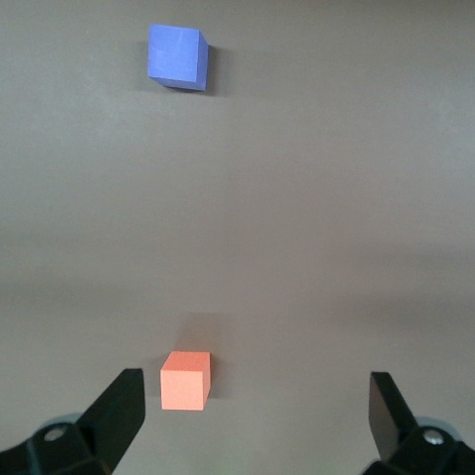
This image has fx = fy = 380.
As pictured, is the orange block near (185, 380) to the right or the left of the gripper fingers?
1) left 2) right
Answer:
1) left
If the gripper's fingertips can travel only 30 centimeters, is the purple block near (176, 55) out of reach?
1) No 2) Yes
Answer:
2) Yes
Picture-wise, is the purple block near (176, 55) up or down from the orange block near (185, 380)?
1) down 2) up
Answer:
2) up
